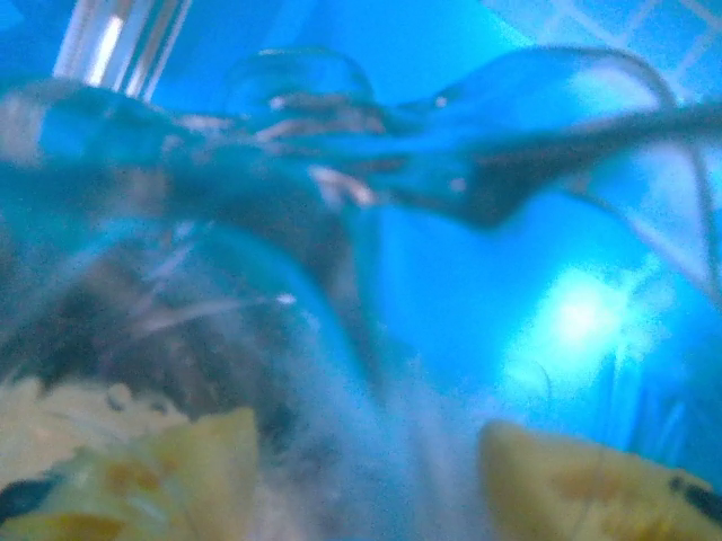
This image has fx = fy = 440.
Question: Say the depth of the spot at (62, 44). Answer in centimeters. A rough figure will do.
Answer: about 25 centimetres

Question: If I'm looking through this camera, how far away is the spot at (60, 29) (centimeters)? A rough figure will do.
Answer: about 25 centimetres

Question: Find the depth of the spot at (701, 53). Answer in centimeters. A rough figure will do.
Answer: about 25 centimetres

Question: How far away does the spot at (121, 67) sit from the point where this was shot (centimeters)? A rough figure will do.
Answer: about 27 centimetres

